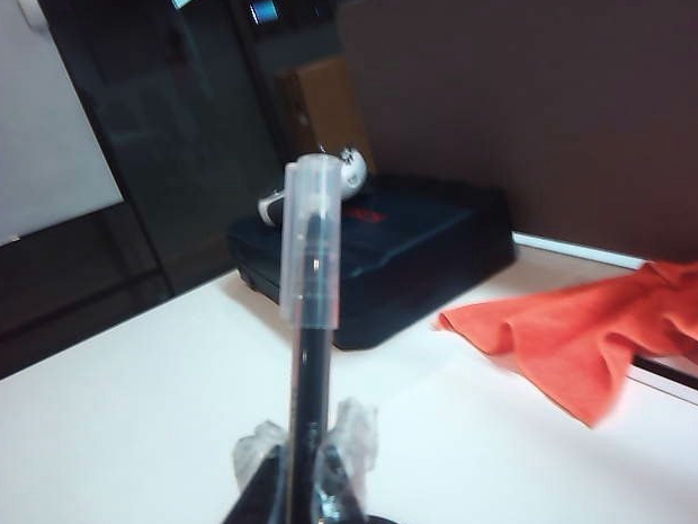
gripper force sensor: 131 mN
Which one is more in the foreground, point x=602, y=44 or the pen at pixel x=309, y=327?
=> the pen at pixel x=309, y=327
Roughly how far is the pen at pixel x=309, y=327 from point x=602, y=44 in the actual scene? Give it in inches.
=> approx. 18.2 in
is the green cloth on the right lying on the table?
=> The cloth on the table is orange-red, not green.
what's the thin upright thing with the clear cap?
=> a pen
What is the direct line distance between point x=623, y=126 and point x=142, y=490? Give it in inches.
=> approx. 21.3 in
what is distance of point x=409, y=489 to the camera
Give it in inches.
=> approx. 14.8 in
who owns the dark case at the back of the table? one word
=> Unknown
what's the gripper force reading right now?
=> The gripper force sensor reads 131 mN.
